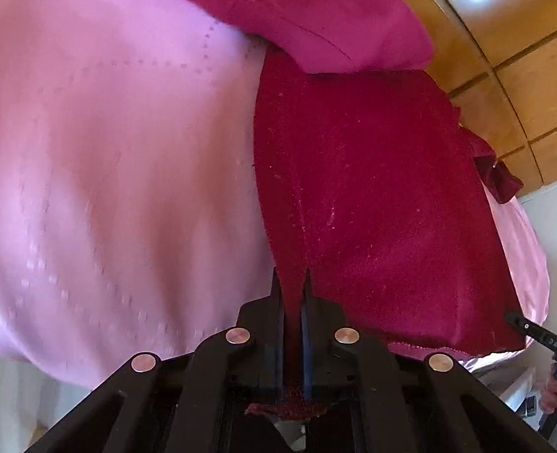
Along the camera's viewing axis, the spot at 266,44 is 7.2in out.
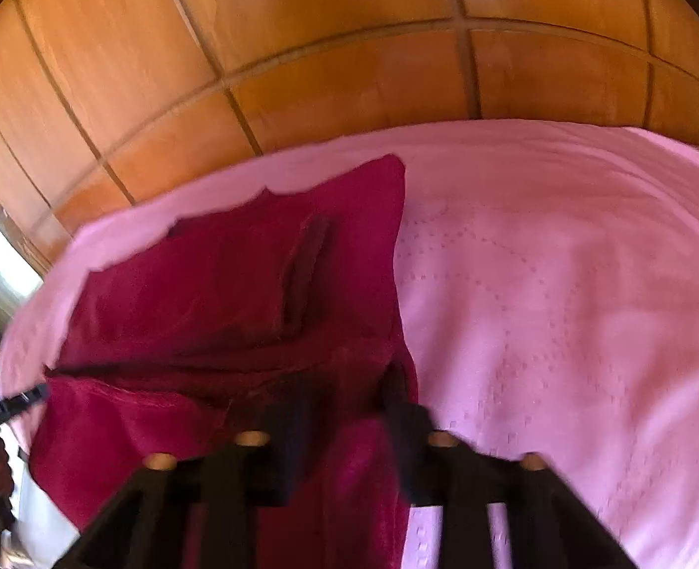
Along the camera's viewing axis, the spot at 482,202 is 10.0in out.
